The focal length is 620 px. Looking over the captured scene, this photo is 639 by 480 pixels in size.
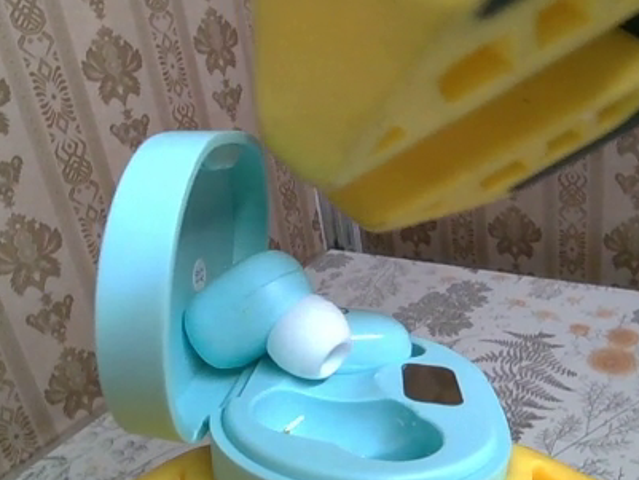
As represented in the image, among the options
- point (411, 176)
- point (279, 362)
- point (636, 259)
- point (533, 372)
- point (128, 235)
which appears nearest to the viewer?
point (128, 235)

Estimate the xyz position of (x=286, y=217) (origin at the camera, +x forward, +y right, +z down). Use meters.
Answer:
(0.840, -0.044, -0.030)

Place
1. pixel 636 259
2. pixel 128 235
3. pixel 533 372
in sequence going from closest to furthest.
pixel 128 235 → pixel 533 372 → pixel 636 259

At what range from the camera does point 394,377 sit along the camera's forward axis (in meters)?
0.091

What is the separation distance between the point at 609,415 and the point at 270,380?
464 millimetres

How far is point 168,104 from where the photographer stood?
665 millimetres

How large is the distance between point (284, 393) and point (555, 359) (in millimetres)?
519

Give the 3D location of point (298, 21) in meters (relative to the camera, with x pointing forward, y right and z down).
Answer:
(0.077, -0.002, -0.027)

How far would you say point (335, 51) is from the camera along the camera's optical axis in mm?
75

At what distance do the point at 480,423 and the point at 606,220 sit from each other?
67.9 centimetres

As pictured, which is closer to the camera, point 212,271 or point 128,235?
point 128,235

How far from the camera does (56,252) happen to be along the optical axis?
58.1 centimetres

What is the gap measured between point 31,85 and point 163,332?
55.5cm

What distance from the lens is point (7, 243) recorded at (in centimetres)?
54.4

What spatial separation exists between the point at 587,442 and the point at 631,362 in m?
0.114

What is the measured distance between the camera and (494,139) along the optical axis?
107 mm

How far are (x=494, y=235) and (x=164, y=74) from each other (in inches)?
17.12

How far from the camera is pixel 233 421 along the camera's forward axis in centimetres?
7.5

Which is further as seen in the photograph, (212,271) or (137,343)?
(212,271)

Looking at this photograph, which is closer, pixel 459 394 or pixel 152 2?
pixel 459 394

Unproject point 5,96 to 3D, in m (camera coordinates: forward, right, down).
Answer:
(0.532, -0.263, -0.120)

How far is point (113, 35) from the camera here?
0.607 metres

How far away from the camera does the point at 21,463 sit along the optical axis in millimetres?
567
